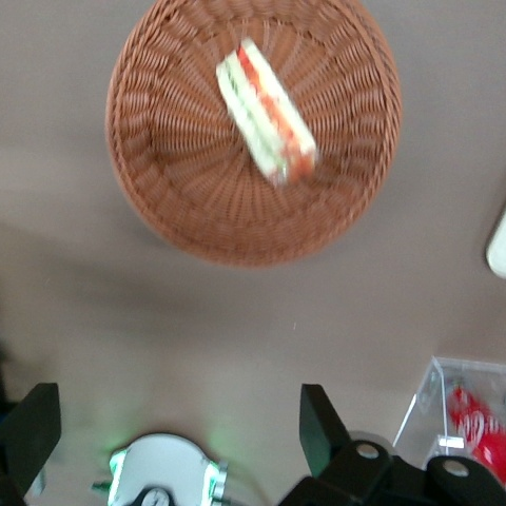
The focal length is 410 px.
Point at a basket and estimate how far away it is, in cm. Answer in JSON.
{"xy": [159, 159], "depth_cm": 47.4}
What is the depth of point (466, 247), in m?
0.51
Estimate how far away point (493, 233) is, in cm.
49.4
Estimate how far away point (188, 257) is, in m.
0.54
